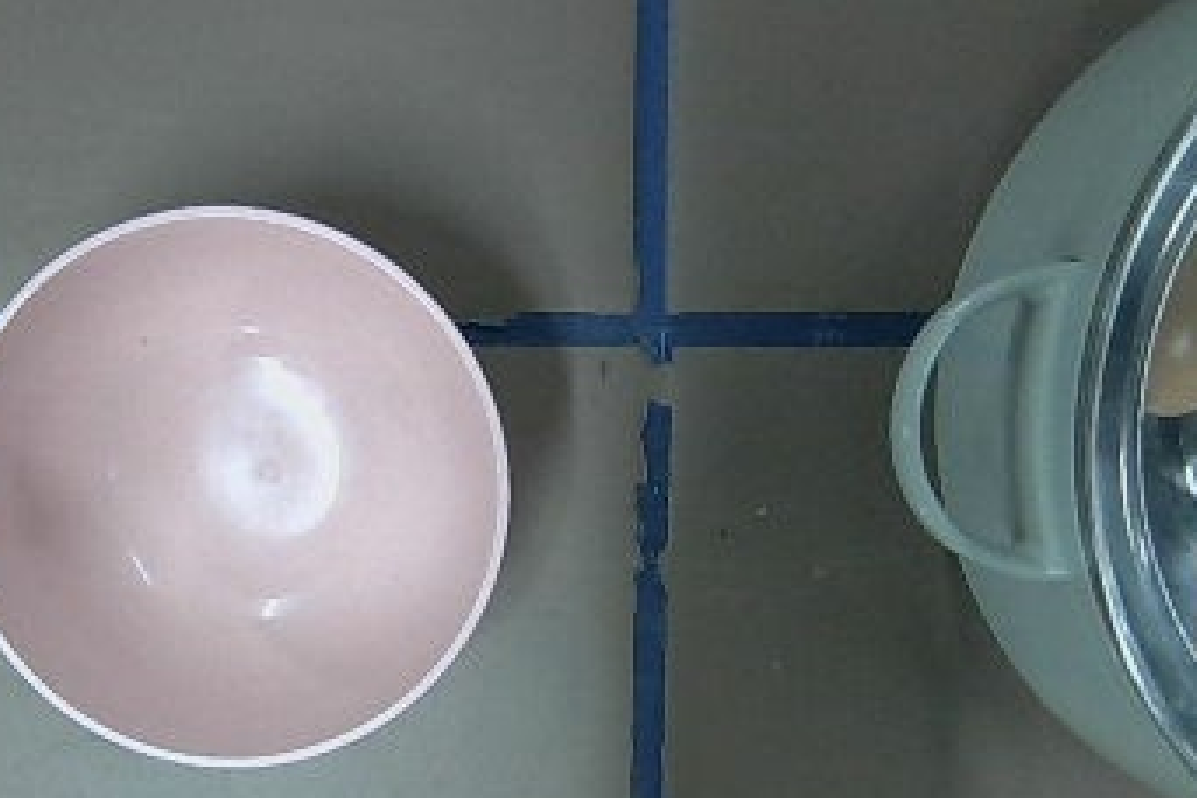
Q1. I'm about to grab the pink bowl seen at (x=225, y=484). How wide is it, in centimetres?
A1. 15 cm.

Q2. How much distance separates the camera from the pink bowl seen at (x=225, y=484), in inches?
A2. 19 in.

